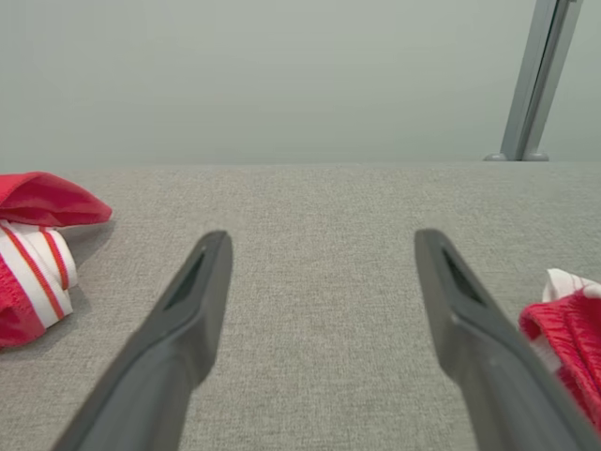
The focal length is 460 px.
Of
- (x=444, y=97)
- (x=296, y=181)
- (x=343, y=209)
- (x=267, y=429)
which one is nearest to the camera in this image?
(x=267, y=429)

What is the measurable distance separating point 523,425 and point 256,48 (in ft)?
2.109

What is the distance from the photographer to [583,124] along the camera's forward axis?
70.0cm

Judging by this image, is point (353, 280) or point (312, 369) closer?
point (312, 369)

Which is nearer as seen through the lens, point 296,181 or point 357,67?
point 296,181

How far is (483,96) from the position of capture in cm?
67.0

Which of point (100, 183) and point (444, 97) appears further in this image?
point (444, 97)

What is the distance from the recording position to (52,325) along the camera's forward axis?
0.803 feet

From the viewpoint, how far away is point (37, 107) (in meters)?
0.688

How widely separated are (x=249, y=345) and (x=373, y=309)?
69mm

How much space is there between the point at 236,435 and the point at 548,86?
689 millimetres

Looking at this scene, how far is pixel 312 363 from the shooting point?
22.6cm

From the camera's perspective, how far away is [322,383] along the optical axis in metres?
0.216

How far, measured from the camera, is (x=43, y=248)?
241 mm

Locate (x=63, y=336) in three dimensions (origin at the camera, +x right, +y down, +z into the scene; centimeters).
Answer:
(-12.5, 5.8, 25.1)

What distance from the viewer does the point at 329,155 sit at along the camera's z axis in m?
0.727

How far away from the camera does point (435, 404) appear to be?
203mm

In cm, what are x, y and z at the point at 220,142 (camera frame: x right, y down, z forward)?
(-12.3, -12.9, 71.8)

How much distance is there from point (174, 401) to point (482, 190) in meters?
0.342

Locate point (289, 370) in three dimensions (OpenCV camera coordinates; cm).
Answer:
(-0.5, 7.0, 22.3)

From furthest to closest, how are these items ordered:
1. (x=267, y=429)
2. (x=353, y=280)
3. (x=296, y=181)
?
(x=296, y=181) → (x=353, y=280) → (x=267, y=429)

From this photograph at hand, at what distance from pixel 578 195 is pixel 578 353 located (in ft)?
0.706

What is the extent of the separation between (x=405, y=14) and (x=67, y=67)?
47.5 centimetres
